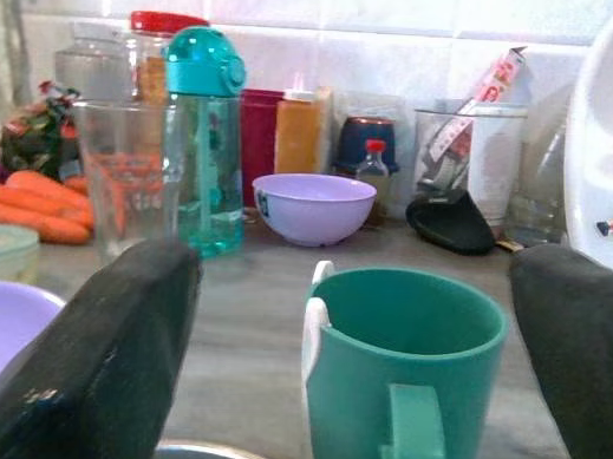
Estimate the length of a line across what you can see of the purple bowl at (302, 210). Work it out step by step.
True span ≈ 12.3 cm
Edges: (259, 210), (370, 210)
Apparent span = 370 - 259 = 111 px
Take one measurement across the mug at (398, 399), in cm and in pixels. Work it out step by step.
True span ≈ 7.4 cm
Edges: (303, 376), (484, 421)
Apparent span = √((484 - 303)² + (421 - 376)²) = 187 px
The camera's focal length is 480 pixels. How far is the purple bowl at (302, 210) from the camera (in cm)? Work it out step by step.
Depth = focal length × true span / apparent span = 480 × 12.3 / 111 = 53.2 cm
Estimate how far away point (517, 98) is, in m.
0.595
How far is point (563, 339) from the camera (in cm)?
7.9
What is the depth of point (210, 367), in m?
0.300
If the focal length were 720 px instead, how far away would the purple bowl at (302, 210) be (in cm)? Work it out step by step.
Depth = focal length × true span / apparent span = 720 × 12.3 / 111 = 79.8 cm
